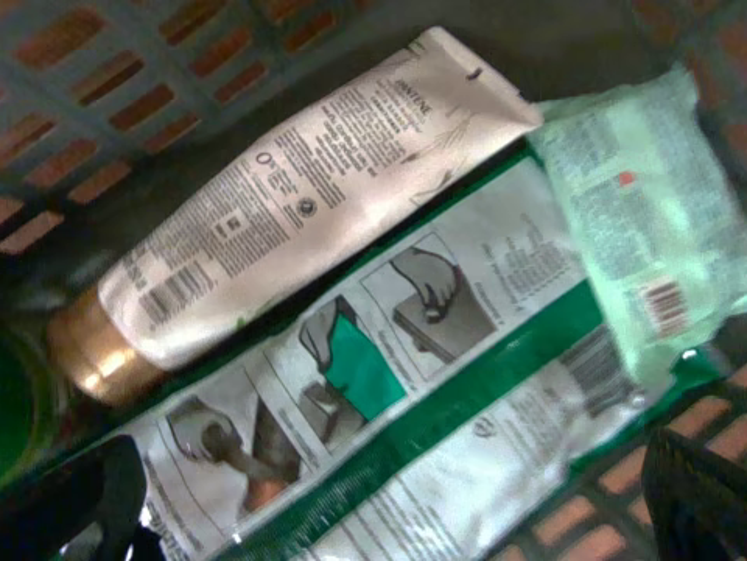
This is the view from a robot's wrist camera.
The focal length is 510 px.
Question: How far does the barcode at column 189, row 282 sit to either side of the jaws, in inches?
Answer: For the barcode at column 189, row 282: 3.1 in to the left.

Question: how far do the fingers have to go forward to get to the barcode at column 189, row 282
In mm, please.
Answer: Something like 104 mm.

